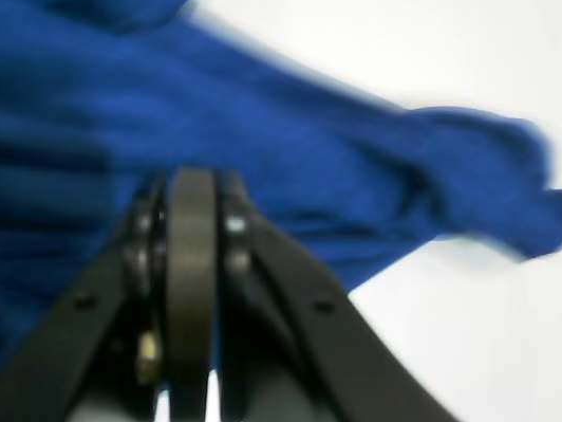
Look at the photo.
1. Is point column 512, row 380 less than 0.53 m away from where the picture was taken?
yep
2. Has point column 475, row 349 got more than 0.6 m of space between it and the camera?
nope
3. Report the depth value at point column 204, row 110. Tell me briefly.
0.206 m or so.
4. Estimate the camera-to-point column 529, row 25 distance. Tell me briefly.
Maybe 0.285 m.
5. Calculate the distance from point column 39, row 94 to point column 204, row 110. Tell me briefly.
Somewhere around 0.056 m.
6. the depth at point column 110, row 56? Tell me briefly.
Approximately 0.195 m.
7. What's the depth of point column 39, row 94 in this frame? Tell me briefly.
The camera is 0.186 m from point column 39, row 94.
